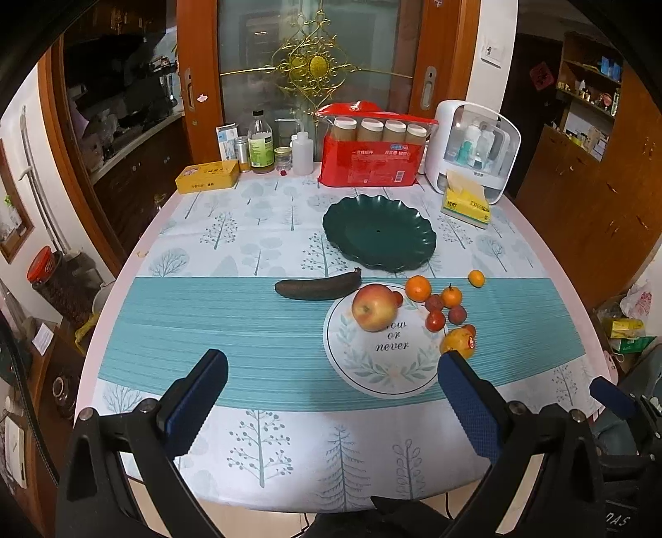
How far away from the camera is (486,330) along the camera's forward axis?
0.38 metres

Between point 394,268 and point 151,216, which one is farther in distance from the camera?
point 151,216

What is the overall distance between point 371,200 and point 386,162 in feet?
0.43

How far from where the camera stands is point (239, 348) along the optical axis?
0.35 m

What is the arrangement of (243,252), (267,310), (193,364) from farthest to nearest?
(243,252), (267,310), (193,364)

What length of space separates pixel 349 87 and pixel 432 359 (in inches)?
30.16

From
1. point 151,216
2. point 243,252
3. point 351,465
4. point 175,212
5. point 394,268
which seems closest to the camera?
point 351,465

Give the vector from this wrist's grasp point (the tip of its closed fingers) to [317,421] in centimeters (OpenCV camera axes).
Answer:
(-1.4, 14.4, 15.7)

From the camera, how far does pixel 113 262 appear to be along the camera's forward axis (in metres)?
1.00

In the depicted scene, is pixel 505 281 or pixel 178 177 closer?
pixel 505 281

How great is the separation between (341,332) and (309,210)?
12.61 inches

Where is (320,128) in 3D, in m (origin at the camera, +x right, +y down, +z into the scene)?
(-0.031, -0.493, 0.722)

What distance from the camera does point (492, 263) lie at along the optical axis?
49.9 centimetres

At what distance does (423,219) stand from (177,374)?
57.1cm

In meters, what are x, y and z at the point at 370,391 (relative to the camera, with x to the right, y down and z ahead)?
(0.055, 0.150, 0.318)

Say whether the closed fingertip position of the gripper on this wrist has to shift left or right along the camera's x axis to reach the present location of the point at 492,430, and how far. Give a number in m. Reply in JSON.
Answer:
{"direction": "right", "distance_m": 0.053}

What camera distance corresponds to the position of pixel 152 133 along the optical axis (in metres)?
1.26

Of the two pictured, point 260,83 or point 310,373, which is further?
point 260,83

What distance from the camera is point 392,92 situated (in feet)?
2.09

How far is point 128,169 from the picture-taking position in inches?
42.66

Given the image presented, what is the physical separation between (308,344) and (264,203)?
386 mm

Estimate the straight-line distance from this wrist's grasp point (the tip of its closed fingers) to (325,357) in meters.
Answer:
0.23

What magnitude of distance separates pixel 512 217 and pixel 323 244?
643 millimetres

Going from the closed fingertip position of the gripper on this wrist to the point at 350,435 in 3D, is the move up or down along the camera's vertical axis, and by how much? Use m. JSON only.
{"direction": "down", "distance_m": 0.160}

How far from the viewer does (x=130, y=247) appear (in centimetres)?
118.1

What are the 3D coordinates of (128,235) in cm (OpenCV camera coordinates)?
(-120.7, -27.1, 116.0)

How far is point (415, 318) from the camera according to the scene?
0.40 m
